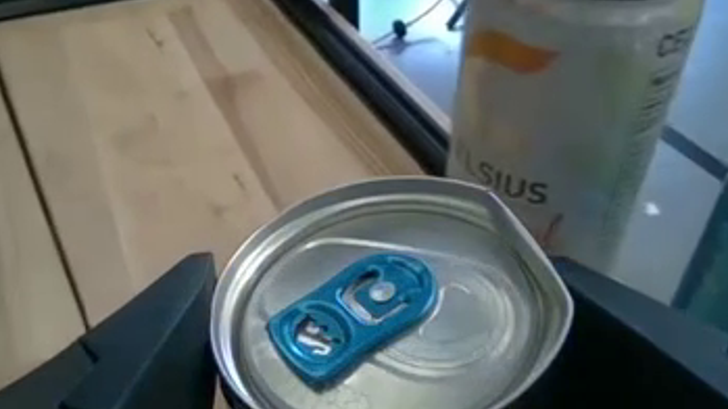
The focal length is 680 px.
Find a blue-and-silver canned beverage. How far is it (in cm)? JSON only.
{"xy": [389, 326], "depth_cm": 9.5}
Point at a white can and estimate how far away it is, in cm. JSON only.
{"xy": [570, 61], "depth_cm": 15.2}
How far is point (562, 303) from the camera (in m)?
0.090
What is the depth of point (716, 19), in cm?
254.2
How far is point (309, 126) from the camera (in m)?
0.466
